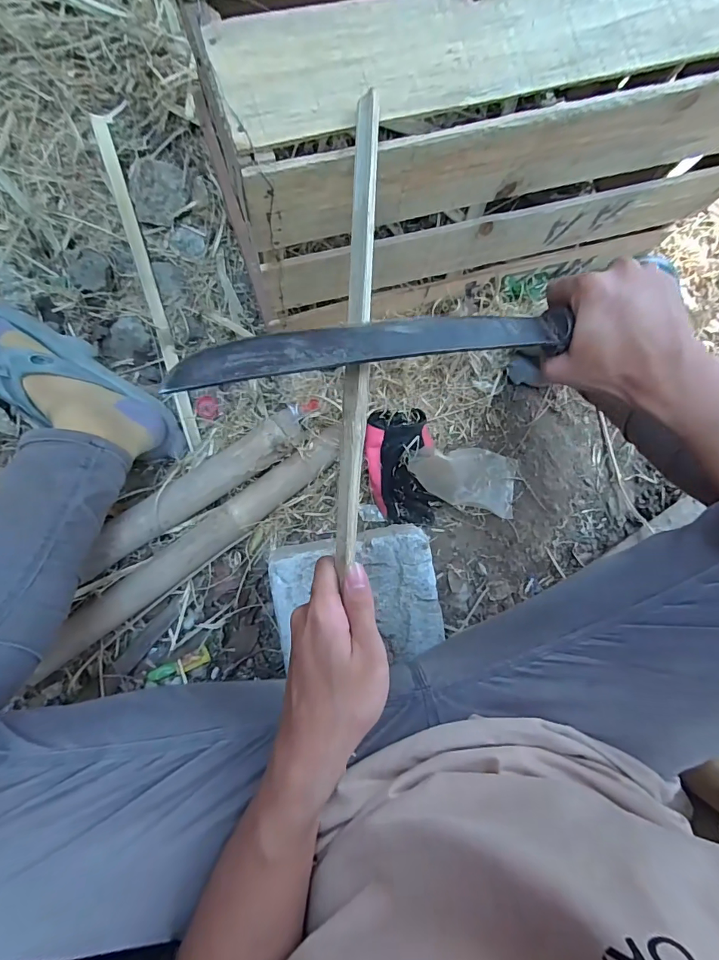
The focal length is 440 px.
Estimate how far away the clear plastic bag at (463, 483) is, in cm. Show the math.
Edge pixels: (408, 463), (514, 490)
Actual size ≈ 15.6 cm
Size in the image = √((514 − 408)² + (490 − 463)²) = 109 px
Depth = focal length × actual size ÷ size in the image = 440 × 15.6 ÷ 109 = 63.0 cm
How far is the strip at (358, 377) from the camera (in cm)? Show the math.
Edge pixels: (371, 89), (346, 572)
Actual size ≈ 34.3 cm
Size in the image = √((371 − 346)² + (572 − 89)²) = 484 px
Depth = focal length × actual size ÷ size in the image = 440 × 34.3 ÷ 484 = 31.2 cm
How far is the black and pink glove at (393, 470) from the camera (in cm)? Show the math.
Edge pixels: (388, 409), (403, 523)
Actual size ≈ 16.2 cm
Size in the image = √((403 − 388)² + (523 − 409)²) = 115 px
Depth = focal length × actual size ÷ size in the image = 440 × 16.2 ÷ 115 = 62.0 cm
